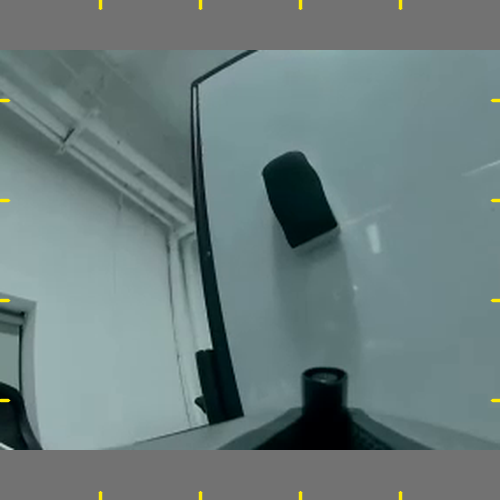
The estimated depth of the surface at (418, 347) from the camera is 18 centimeters.
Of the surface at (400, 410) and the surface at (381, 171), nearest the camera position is the surface at (400, 410).
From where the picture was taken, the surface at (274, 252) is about 29 centimeters away.
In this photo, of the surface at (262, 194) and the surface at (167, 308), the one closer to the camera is the surface at (262, 194).
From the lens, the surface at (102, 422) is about 135 centimeters away.
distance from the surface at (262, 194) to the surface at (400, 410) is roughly 28 centimeters
